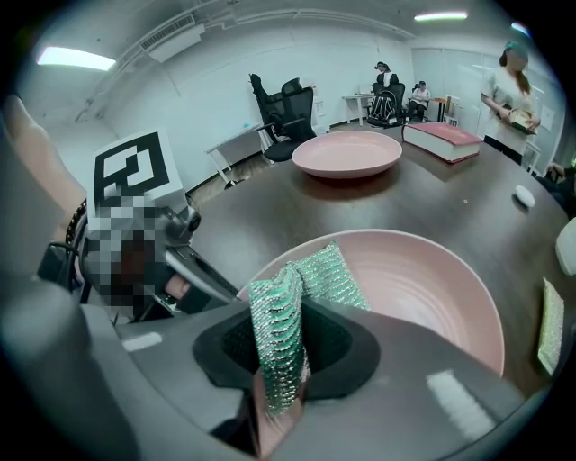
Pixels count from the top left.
**Question:** Work out how far pixel (326, 127) is from the camera's viewpoint.
**Answer:** 261.1 centimetres

**Question:** Depth to pixel (400, 253), please.
**Answer:** 10.6 centimetres

**Question:** How far is pixel (401, 212) from where the picture was taken?
**Answer:** 16.3 centimetres

**Question:** Ranking pixel (330, 126) and pixel (379, 145) by distance from the camera, which comes out farther?
**Answer:** Pixel (330, 126)

**Question:** How much further away from here is pixel (310, 130) than pixel (390, 287)?
**Answer:** 110.9 centimetres

**Question:** Find the real distance, not the image one, between pixel (401, 212) and pixel (379, 145).
**Answer:** 22.0 centimetres

